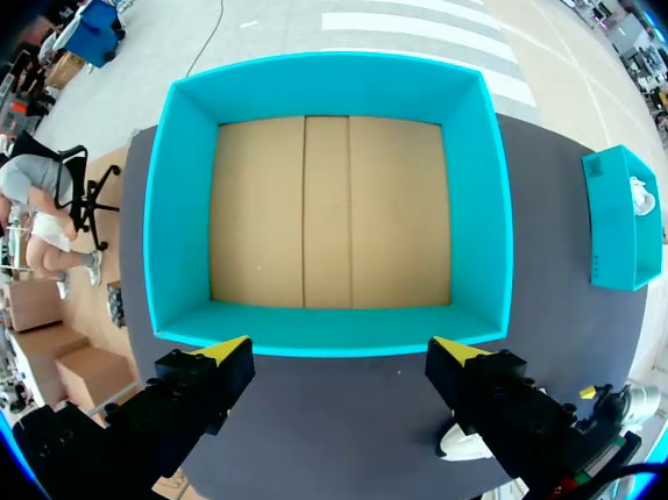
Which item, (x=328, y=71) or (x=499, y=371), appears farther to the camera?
(x=328, y=71)

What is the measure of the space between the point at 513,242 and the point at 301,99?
394mm

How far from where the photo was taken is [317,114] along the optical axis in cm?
32.4

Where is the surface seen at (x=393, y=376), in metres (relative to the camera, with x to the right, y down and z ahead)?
(0.091, 0.196, 0.339)

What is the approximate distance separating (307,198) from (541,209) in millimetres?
416

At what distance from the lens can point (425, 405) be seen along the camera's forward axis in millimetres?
338

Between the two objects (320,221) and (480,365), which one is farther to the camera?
(320,221)

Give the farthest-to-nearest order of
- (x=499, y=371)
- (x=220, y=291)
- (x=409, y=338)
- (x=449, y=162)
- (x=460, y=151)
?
1. (x=220, y=291)
2. (x=449, y=162)
3. (x=460, y=151)
4. (x=409, y=338)
5. (x=499, y=371)

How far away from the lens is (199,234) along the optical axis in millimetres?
311

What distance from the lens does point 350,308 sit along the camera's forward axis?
0.331m

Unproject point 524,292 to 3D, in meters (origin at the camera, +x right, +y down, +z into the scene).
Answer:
(0.331, 0.076, 0.331)

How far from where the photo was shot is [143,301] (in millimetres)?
348

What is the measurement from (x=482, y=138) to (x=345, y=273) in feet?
0.802

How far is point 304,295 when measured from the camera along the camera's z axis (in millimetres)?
333

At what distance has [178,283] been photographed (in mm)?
257

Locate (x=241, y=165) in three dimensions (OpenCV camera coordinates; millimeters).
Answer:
(-138, -125, 333)

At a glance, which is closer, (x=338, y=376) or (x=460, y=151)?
(x=460, y=151)

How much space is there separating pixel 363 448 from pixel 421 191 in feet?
1.493

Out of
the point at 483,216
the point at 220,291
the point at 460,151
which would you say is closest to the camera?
the point at 483,216

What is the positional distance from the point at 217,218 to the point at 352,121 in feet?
0.806

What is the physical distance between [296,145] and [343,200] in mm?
107

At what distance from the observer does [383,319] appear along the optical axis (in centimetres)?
28.2

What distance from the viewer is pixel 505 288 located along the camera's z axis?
0.642 ft
